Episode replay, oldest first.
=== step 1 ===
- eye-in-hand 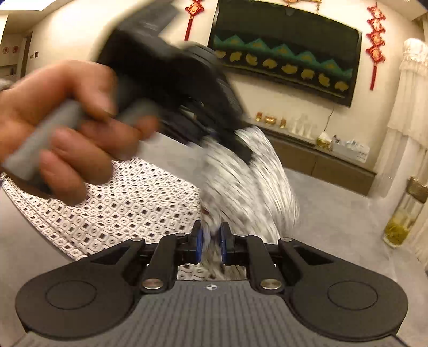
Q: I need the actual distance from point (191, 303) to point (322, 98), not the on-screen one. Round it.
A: Somewhere around 6 feet.
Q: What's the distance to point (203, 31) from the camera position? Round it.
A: Estimated at 5 feet.
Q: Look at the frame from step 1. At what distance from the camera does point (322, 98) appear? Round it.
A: Estimated at 5 feet.
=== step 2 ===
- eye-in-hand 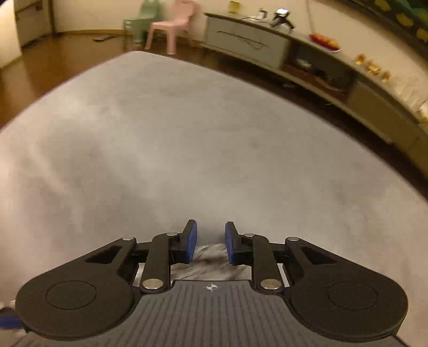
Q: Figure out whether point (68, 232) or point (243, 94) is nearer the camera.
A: Point (68, 232).
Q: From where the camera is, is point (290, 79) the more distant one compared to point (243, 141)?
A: Yes
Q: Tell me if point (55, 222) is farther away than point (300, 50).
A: No
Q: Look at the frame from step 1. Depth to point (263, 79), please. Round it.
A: About 5 feet from the camera.
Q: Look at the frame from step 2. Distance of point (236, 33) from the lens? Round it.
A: Roughly 4 feet from the viewpoint.
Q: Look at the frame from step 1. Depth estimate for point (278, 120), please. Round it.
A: It's 6 feet away.
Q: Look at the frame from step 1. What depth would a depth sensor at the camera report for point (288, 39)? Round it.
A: Roughly 4 feet from the viewpoint.
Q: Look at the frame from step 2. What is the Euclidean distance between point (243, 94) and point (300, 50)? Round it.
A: approx 4 feet
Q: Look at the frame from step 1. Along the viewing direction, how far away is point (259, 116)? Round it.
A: About 6 feet.
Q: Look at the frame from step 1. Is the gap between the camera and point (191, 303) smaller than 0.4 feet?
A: Yes
